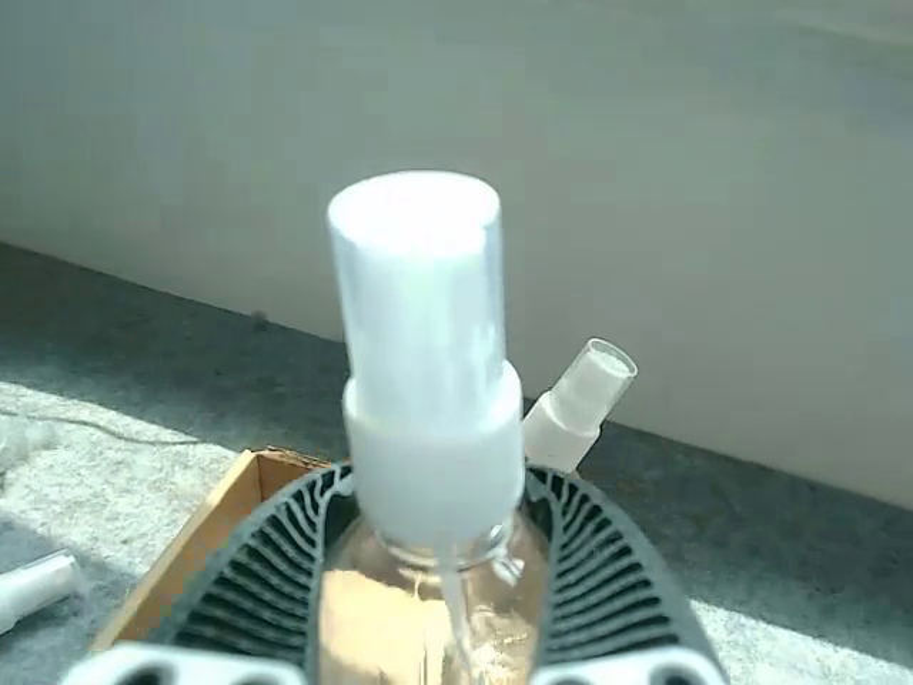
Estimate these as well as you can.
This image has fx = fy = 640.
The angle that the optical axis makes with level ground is 32°.
